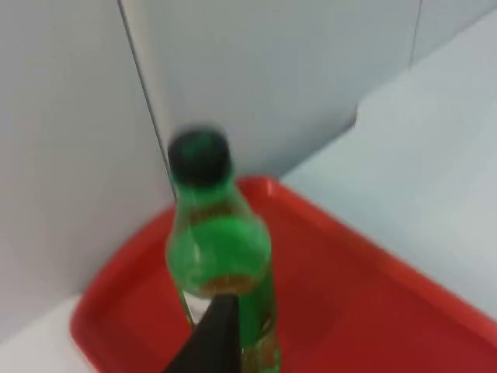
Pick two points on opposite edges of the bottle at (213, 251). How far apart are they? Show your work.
Real size ≈ 6.2 cm
Edge pixels: (166, 256), (270, 246)
Size in pixels = √((270 − 166)² + (256 − 246)²) = 104 px
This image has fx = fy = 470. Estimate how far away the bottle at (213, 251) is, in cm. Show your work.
Distance = focal length × real size ÷ size in pixels = 470 × 6.2 ÷ 104 = 28.0 cm
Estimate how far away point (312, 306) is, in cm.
43.2
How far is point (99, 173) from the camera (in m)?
0.390
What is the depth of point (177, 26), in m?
0.357
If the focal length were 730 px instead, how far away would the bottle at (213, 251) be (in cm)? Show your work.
Distance = focal length × real size ÷ size in pixels = 730 × 6.2 ÷ 104 = 43.5 cm
